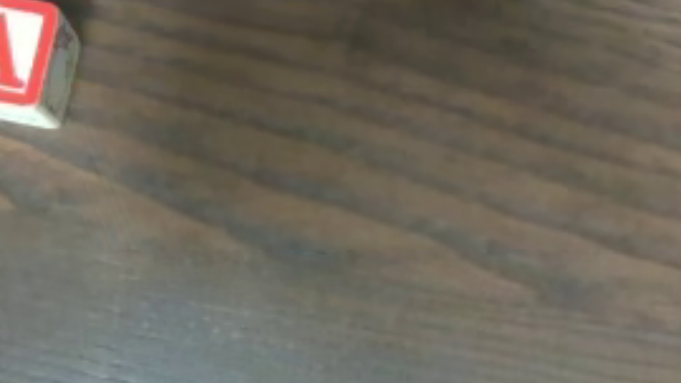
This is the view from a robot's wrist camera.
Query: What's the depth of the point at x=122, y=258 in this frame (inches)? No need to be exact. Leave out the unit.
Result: 10
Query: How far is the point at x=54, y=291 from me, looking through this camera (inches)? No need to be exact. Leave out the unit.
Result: 9
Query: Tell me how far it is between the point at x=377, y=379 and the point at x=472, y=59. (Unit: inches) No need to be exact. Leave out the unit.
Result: 4
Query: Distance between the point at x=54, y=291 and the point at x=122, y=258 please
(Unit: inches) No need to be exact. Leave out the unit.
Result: 1
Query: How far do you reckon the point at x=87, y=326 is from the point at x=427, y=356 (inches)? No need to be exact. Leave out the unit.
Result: 4
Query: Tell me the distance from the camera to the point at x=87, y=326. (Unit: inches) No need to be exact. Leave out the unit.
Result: 9
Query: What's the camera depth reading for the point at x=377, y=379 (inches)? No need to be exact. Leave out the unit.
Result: 10
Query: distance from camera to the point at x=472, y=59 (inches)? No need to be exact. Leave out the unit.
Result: 10
